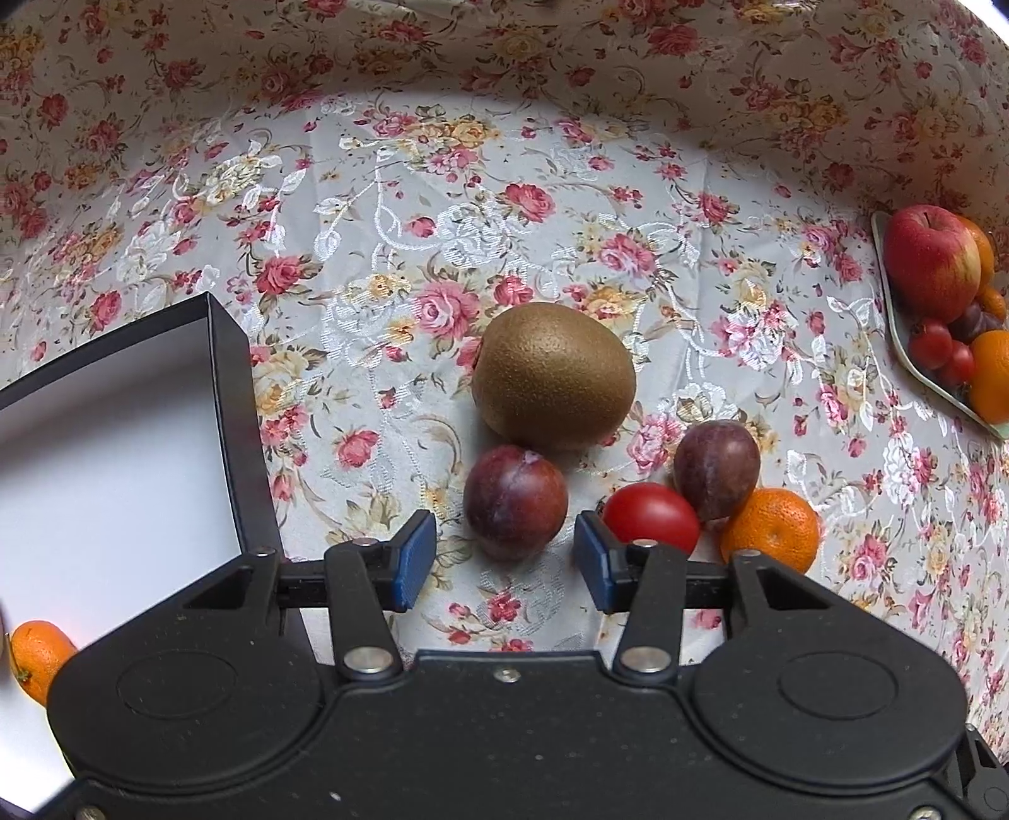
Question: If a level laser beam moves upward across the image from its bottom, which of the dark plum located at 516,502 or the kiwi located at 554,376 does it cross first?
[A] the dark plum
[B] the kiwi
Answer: [A] the dark plum

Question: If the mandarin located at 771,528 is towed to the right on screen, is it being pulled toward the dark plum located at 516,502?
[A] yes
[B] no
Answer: [B] no

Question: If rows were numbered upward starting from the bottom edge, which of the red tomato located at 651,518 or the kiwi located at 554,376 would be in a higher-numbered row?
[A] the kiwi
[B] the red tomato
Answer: [A] the kiwi

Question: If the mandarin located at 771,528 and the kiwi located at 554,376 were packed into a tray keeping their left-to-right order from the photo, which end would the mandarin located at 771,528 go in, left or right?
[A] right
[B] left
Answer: [A] right

